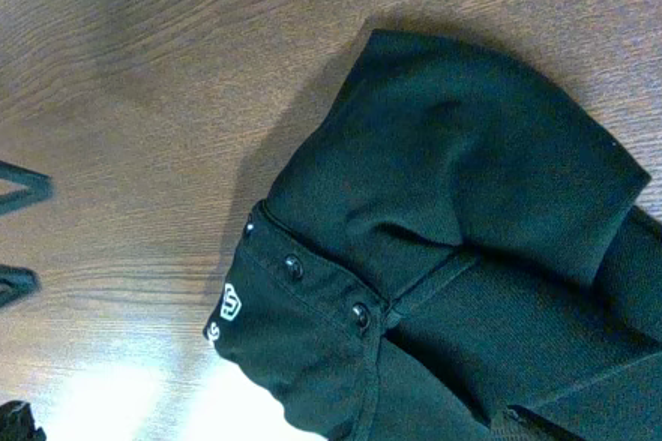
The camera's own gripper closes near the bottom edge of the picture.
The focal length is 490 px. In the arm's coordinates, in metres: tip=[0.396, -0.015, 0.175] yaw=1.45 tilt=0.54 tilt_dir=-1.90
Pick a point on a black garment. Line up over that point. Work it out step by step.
Black garment: pixel (458, 284)
Going straight down, the gripper lands at: (428, 246)
Error right in the image ≈ 0.014 m
Error up in the image ≈ -0.013 m
Image right, in the arm's axes = (cos(yaw), sin(yaw)) = (cos(1.45), sin(1.45)) = (0.121, 0.993)
Image up, in the arm's axes = (-sin(yaw), cos(yaw)) = (-0.993, 0.121)
Move = error right × image right + error up × image up = 0.014 × (0.121, 0.993) + (-0.013) × (-0.993, 0.121) = (0.015, 0.012) m
New position = tip + move = (0.396, -0.015) + (0.015, 0.012) = (0.411, -0.003) m
Length of the move = √(0.015² + 0.012²) = 0.019 m
Lined up before the move (within 0.02 m)? 0.019 < 0.02, so yes
